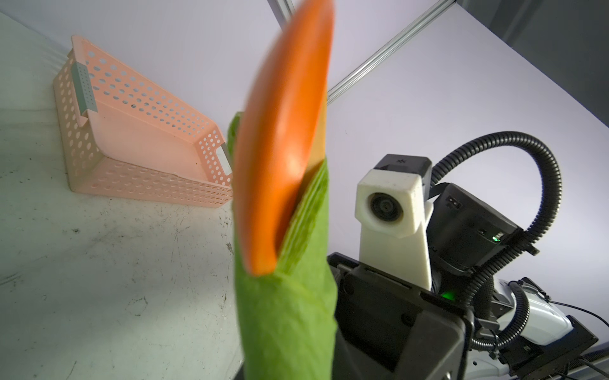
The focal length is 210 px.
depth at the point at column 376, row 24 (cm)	70
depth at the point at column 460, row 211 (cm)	18
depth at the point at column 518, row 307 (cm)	24
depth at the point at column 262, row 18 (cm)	52
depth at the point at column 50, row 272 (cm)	21
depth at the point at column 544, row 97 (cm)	64
